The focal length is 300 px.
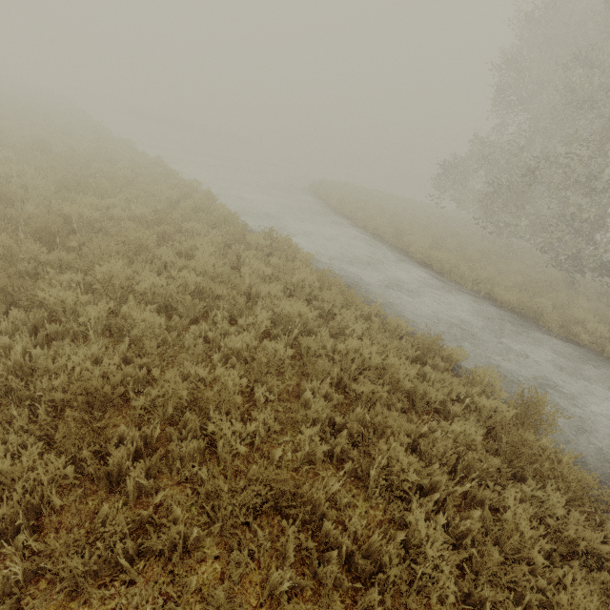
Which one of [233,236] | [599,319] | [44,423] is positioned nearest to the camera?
[44,423]

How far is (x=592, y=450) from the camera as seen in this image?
518 cm

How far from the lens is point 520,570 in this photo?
289 centimetres

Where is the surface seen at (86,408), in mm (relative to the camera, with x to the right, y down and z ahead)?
(-2226, 1052, 3104)

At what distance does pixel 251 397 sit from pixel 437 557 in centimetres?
260

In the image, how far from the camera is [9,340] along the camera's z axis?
3650mm

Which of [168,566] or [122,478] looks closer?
[168,566]

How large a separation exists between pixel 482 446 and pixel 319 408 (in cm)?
263

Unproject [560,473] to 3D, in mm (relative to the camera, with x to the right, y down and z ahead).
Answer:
(3382, 2223, 4031)

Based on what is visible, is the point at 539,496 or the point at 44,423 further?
the point at 539,496

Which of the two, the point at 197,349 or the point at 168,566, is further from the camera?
the point at 197,349

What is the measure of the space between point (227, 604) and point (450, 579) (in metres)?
1.80

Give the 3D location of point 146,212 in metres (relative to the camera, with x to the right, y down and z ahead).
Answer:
(-4.25, -2.49, 8.16)

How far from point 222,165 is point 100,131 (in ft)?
28.2

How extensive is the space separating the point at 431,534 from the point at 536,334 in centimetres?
874

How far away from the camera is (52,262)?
5.17 metres

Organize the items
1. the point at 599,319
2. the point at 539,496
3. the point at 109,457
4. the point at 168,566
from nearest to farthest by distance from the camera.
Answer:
the point at 168,566, the point at 109,457, the point at 539,496, the point at 599,319

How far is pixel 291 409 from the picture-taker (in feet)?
13.8

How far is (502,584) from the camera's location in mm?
2893

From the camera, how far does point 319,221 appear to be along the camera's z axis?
15445mm

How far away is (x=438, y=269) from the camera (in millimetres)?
12445
